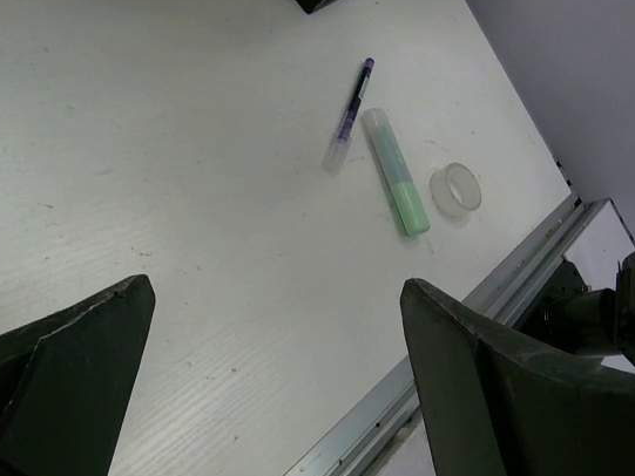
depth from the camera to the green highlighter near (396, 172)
0.398 metres
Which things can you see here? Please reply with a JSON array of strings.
["purple pen with a clear end", "pale green tube-shaped item", "clear round ring or cap", "pale table", "metal rail", "dark gripper fingers"]
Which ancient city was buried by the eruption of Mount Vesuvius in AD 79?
Pompeii
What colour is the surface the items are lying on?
Pale grey or off-white
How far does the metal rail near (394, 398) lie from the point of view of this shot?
0.344 metres
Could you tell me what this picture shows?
A robot gripper's two dark fingers are above a scuffed pale table with a few small items on it, near a metal rail along the table's edge.
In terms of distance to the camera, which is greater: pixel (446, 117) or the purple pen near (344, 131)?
Pixel (446, 117)
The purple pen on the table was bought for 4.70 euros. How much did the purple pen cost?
4.70 euros
